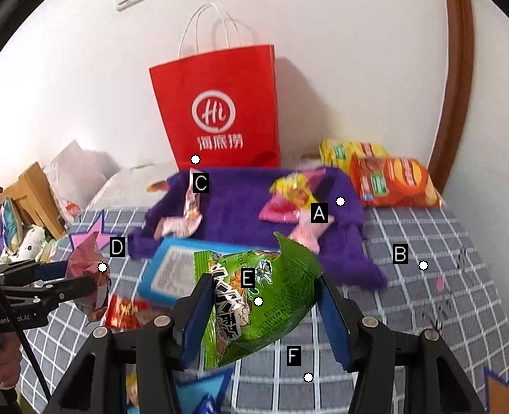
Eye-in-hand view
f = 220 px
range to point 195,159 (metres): 0.46
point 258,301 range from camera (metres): 0.10
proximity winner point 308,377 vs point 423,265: point 308,377
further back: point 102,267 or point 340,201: point 340,201
